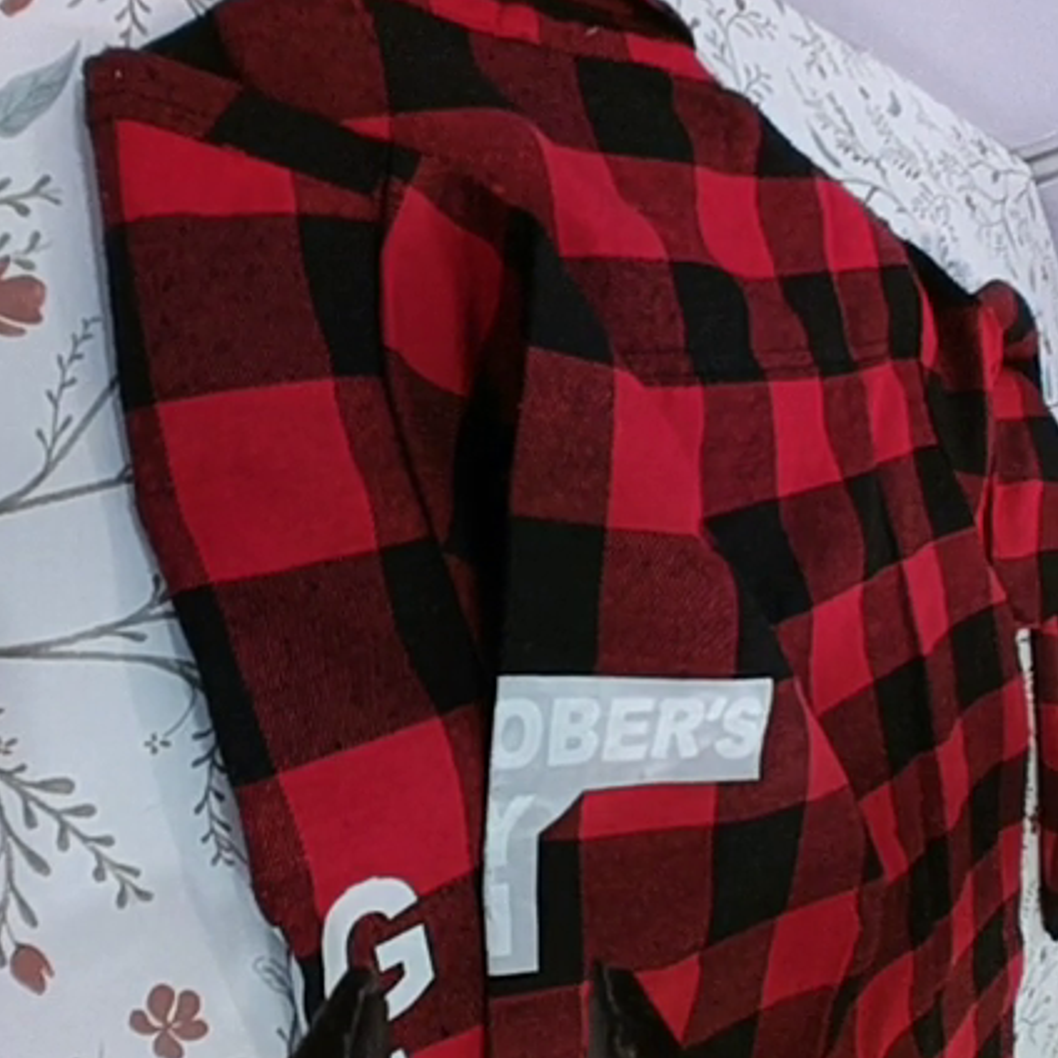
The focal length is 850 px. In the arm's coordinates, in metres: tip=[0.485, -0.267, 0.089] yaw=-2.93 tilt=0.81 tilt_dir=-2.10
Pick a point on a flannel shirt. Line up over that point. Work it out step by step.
Flannel shirt: at (525, 370)
Going straight down, the gripper lands at: (275, 881)
Offset right in the picture ≈ 0.046 m
Offset up in the picture ≈ 0.102 m
Picture right, in the arm's axes = (cos(yaw), sin(yaw)) = (cos(-2.93), sin(-2.93)) = (-0.978, -0.210)
Picture up, in the arm's axes = (-sin(yaw), cos(yaw)) = (0.210, -0.978)
Move = offset right × picture right + offset up × picture up = 0.046 × (-0.978, -0.210) + 0.102 × (0.210, -0.978) = (-0.024, -0.109) m
Target = tip + move = (0.485, -0.267) + (-0.024, -0.109) = (0.461, -0.376) m
Length of the move = √((-0.024)² + (-0.109)²) = 0.112 m
Already lined up (within 0.02 m)? 0.112 ≥ 0.02, so no
